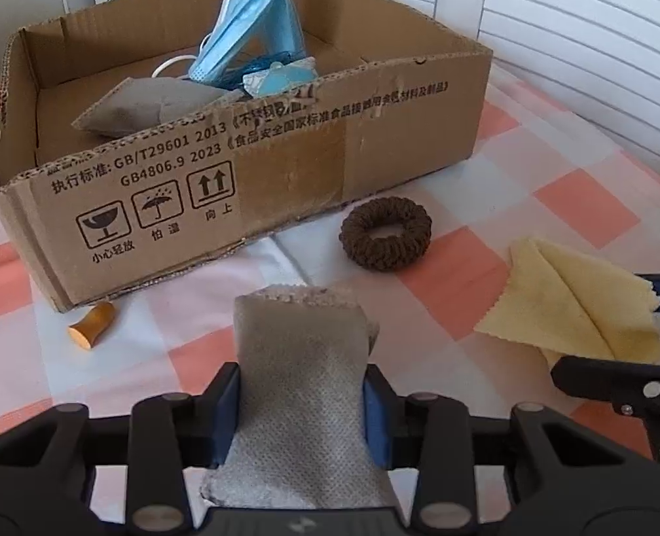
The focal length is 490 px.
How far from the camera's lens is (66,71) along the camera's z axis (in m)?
0.34

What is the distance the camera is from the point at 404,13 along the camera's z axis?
0.29 metres

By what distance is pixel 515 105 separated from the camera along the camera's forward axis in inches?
13.76

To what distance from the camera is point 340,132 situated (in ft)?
0.72

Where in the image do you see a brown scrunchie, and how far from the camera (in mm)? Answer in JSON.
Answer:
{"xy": [386, 233], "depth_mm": 247}

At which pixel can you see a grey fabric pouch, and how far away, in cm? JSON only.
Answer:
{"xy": [301, 376], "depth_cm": 14.2}

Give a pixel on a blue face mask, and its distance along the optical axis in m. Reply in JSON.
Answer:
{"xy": [252, 16], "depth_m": 0.277}

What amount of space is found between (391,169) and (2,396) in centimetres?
22.3

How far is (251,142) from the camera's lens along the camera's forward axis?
0.20m

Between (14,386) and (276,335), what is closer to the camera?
(276,335)

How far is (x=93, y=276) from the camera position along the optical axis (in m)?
0.20

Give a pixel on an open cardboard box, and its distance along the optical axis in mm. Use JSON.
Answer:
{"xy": [242, 160], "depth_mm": 202}

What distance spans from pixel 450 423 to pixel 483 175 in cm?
22.7

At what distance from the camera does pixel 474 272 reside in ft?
0.78

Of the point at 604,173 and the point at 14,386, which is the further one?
the point at 604,173

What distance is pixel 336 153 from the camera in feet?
0.75

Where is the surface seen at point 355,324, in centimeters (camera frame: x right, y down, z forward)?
(0.8, 1.8, 15.3)

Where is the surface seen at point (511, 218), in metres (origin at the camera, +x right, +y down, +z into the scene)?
(0.103, -0.027, 0.264)

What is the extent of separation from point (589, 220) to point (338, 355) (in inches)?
7.94

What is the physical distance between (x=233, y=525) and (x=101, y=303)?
176 millimetres

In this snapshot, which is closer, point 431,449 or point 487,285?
point 431,449
